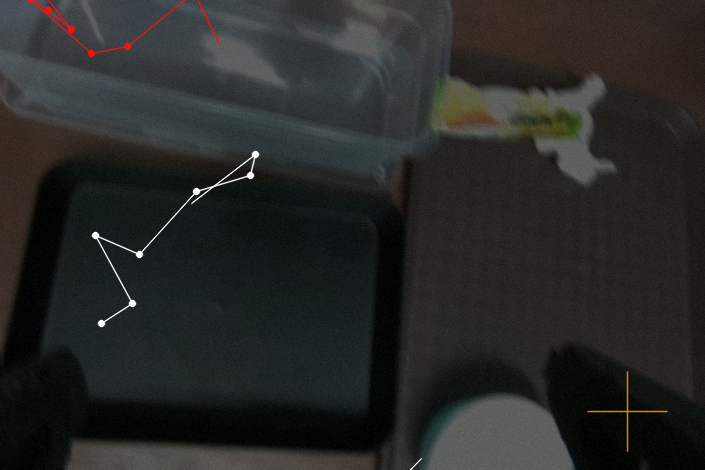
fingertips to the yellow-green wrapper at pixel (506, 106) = 40.4 cm
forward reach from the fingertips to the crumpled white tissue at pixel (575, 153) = 34.7 cm
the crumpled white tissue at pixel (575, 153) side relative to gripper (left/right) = right
